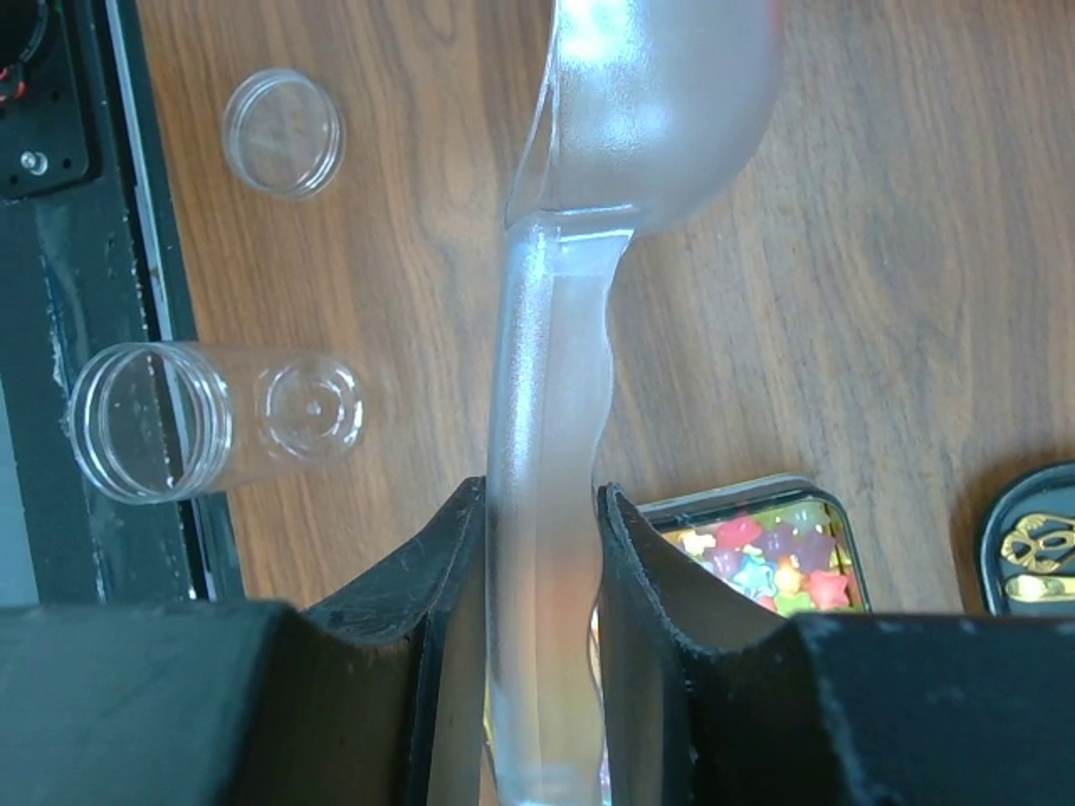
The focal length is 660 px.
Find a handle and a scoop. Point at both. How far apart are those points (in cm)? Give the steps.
Handle: at (555, 353), depth ≈ 11.9 cm
Scoop: at (659, 88), depth ≈ 10.4 cm
Offset in the image plane ≈ 4.4 cm
Depth offset = 11.9 - 10.4 = 1.5 cm
Distance = √(offset in the image plane² + depth offset²) = √(4.4² + 1.5²) = 4.6 cm
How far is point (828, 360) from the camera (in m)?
0.30
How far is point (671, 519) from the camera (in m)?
0.30
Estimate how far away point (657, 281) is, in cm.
31.6
